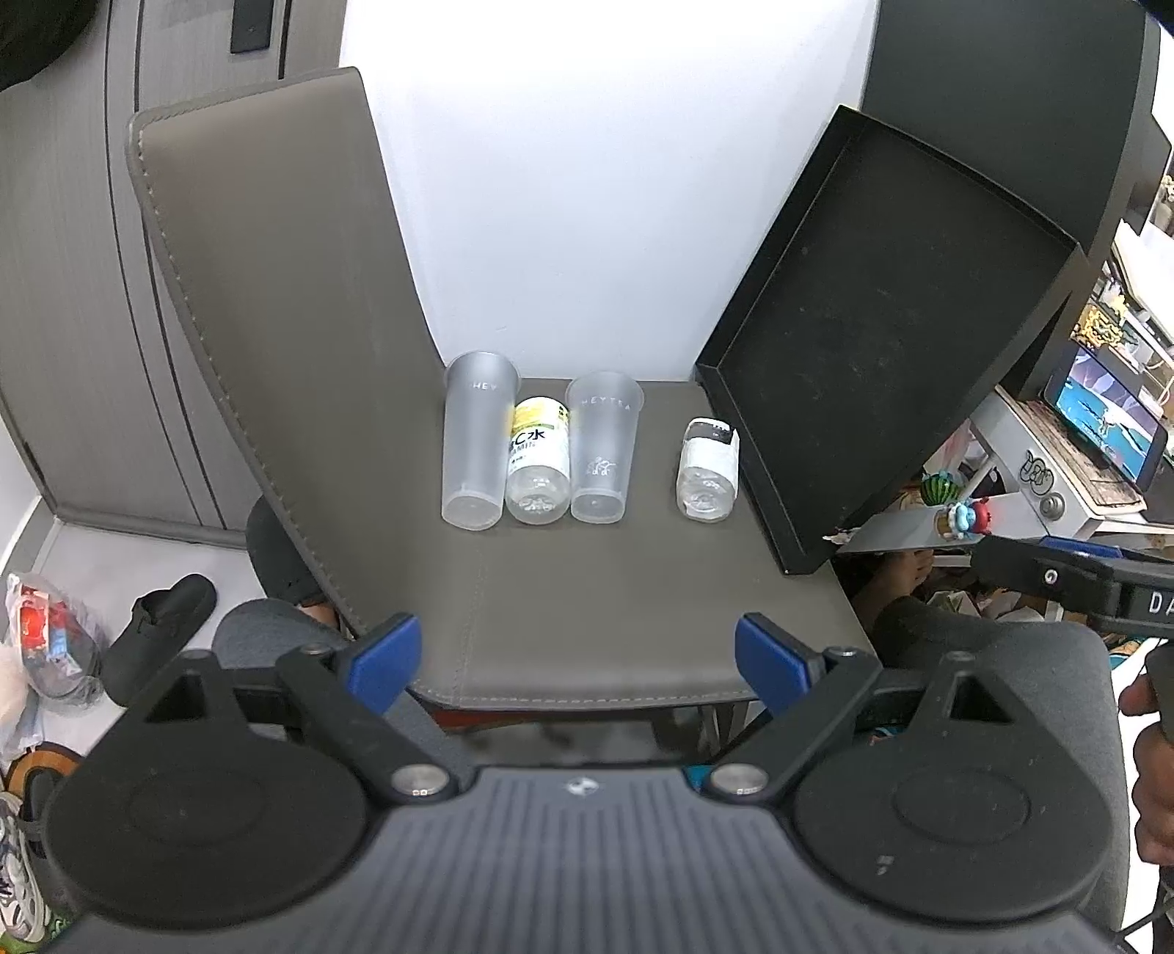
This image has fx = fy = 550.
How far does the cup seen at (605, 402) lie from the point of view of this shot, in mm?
Close to 553 mm.
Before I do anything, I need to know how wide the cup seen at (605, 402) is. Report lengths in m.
0.063 m or so.
